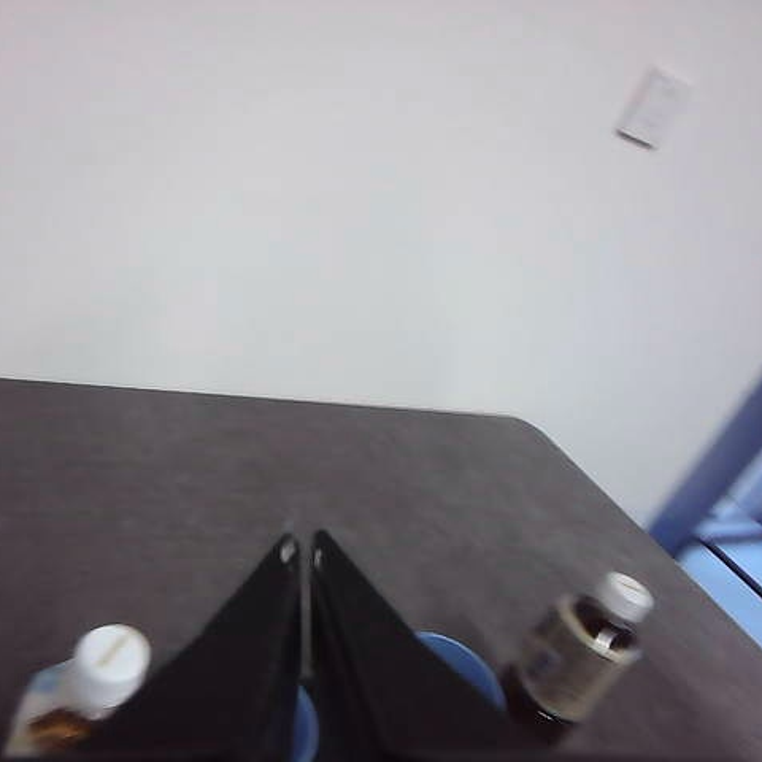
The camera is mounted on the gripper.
Query: side-to-side offset of the pale bottle from fingertips
(1) right 9 centimetres
(2) left 9 centimetres
Result: (2) left 9 centimetres
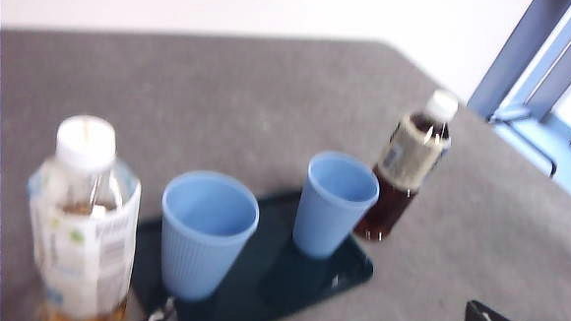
Query: side-to-side offset of the yellow bottle from fingertips
(1) right 15 centimetres
(2) left 15 centimetres
Result: (2) left 15 centimetres
